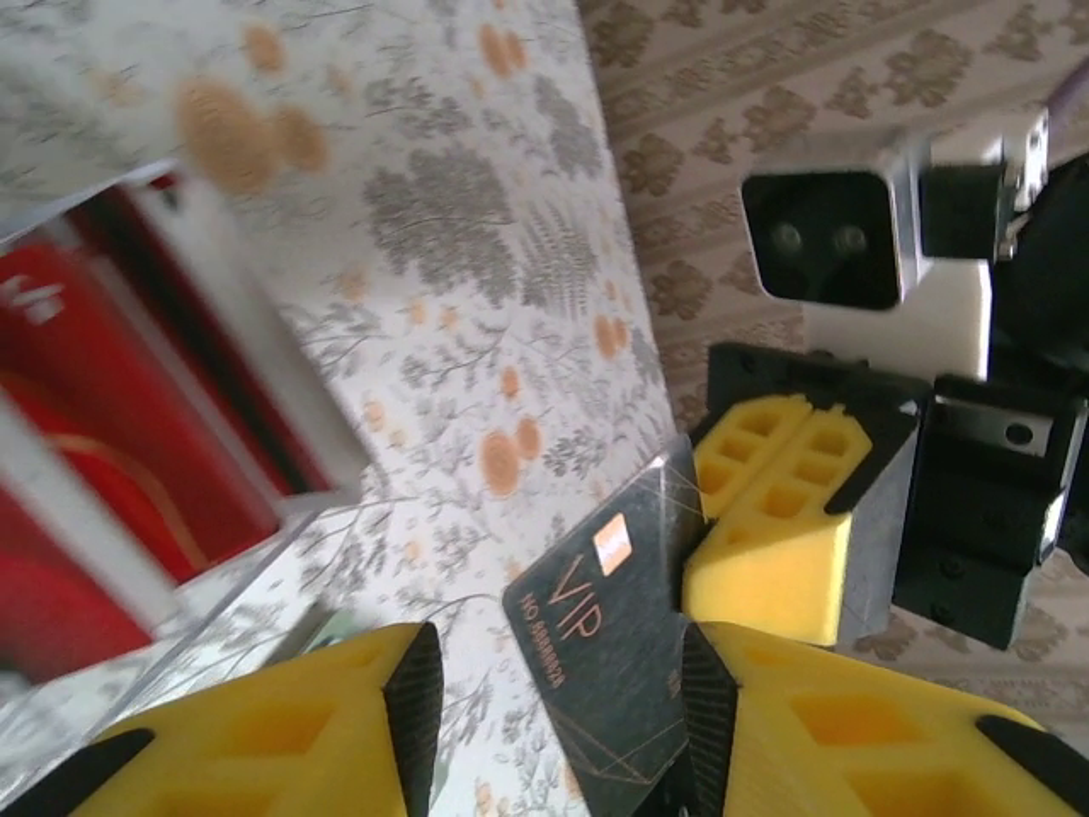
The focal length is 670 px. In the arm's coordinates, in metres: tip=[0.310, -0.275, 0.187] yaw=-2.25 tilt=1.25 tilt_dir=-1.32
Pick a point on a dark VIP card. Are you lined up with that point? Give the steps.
Dark VIP card: at (596, 620)
Where the gripper would land if lowered vertically: (75, 674)
Offset right in the picture ~ 0.037 m
Offset up in the picture ~ 0.009 m
Picture right, in the arm's axes = (cos(yaw), sin(yaw)) = (cos(-2.25), sin(-2.25)) = (-0.628, -0.778)
Picture up, in the arm's axes = (-sin(yaw), cos(yaw)) = (0.778, -0.628)
Move = offset right * picture right + offset up * picture up = 0.037 * (-0.628, -0.778) + 0.009 * (0.778, -0.628) = (-0.016, -0.034) m
Goal = tip + move = (0.310, -0.275) + (-0.016, -0.034) = (0.294, -0.309) m
Distance to move = sqrt((-0.016)**2 + (-0.034)**2) = 0.038 m
Lined up (within 0.02 m)? 0.038 >= 0.02, so no
